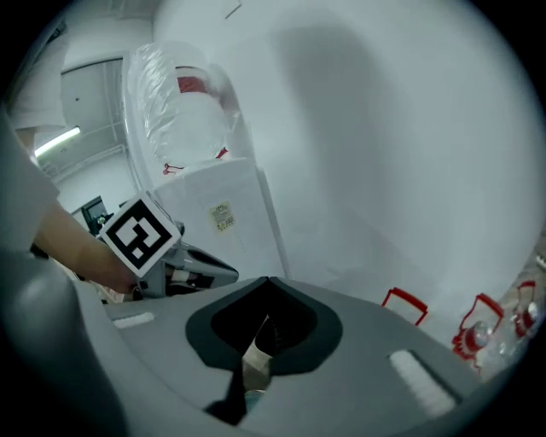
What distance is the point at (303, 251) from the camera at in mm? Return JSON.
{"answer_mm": 464}

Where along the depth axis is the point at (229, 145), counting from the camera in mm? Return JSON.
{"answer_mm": 368}

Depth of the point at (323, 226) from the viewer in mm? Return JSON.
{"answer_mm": 364}

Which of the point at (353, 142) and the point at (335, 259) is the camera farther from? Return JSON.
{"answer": "point at (335, 259)"}

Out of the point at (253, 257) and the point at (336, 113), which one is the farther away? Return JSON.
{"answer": "point at (253, 257)"}

